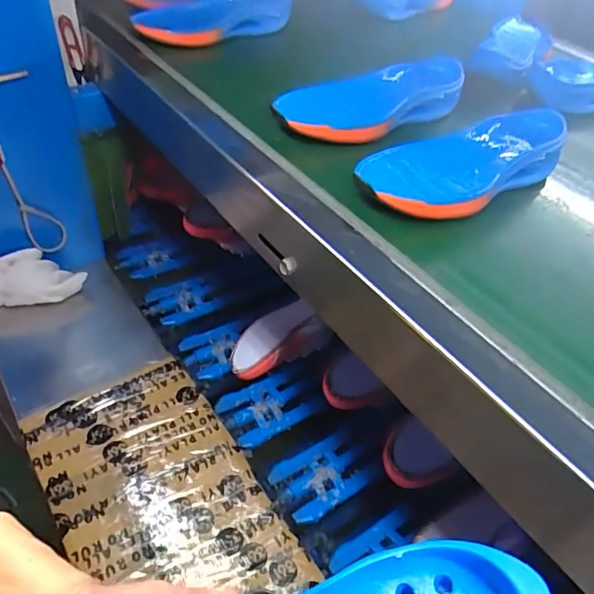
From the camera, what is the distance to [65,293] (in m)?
0.826

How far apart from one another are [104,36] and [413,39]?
626mm

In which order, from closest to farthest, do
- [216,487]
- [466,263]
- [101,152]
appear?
[466,263] < [216,487] < [101,152]

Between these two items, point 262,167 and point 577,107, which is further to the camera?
point 577,107

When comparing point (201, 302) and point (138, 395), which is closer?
point (138, 395)

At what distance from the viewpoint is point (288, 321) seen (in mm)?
834

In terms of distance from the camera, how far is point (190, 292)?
915 mm

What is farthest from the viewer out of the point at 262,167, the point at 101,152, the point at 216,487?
the point at 101,152

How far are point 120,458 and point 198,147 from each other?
412mm

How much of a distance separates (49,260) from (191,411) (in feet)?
1.223

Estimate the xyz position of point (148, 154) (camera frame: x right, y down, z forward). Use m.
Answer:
(-0.269, -0.254, 0.910)

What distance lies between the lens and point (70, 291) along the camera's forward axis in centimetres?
83.1

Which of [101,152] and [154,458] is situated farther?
[101,152]

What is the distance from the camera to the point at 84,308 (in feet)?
2.859

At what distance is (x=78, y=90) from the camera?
2.467 feet

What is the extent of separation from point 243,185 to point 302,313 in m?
0.358

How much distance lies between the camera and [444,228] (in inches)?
18.45

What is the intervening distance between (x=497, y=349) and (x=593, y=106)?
48.6 centimetres

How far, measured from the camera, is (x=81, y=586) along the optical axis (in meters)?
0.292

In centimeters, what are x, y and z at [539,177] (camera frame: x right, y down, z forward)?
(24.4, -12.0, 52.8)

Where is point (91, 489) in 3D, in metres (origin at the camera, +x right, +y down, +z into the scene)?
(-0.263, 0.245, 0.612)

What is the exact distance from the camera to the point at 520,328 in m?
0.387

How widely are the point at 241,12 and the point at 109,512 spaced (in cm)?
71.5
